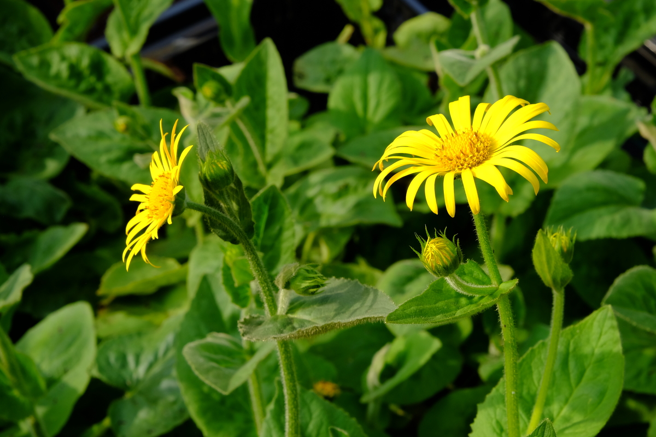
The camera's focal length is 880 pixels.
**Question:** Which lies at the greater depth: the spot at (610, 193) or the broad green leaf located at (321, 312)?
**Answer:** the spot at (610, 193)

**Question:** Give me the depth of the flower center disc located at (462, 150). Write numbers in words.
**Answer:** twenty-five centimetres

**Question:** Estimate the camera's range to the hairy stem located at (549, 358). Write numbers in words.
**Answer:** twenty-six centimetres

